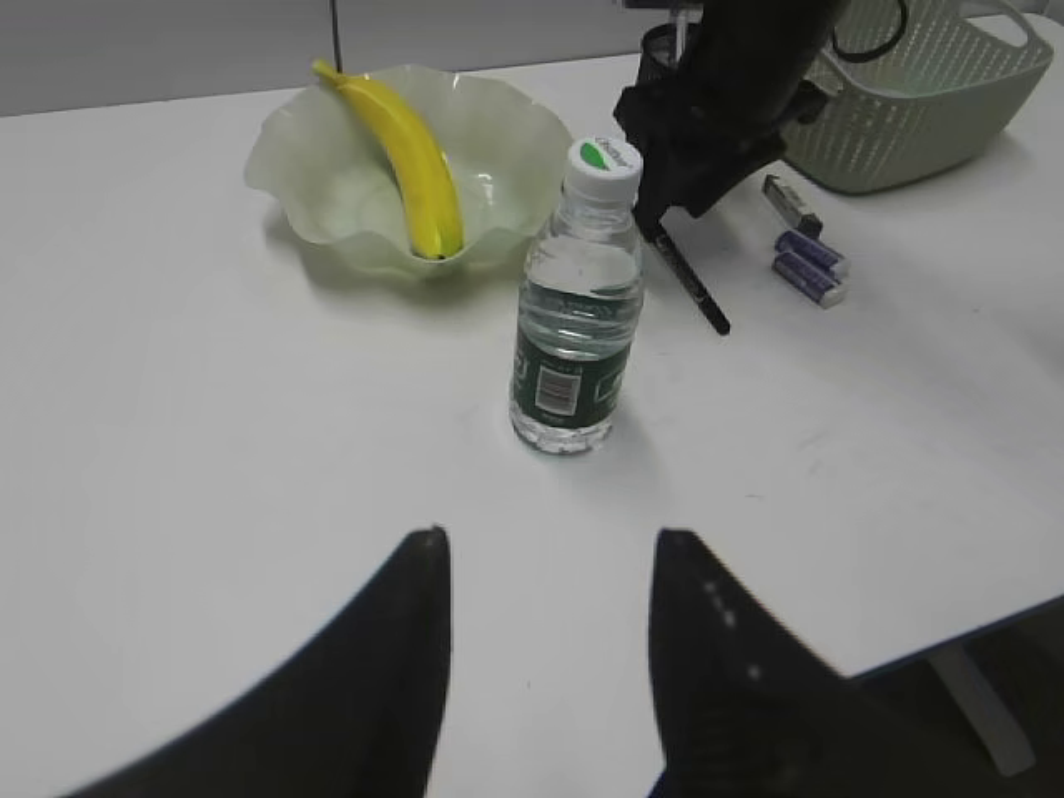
> Photographed from the same distance, which would take up more pixels in the image, the bottle at x=582, y=290 or the barcode?
The bottle.
> Compared with the barcode, is the bottle at x=582, y=290 the object that calls for a wider grip from the robot hand?
Yes.
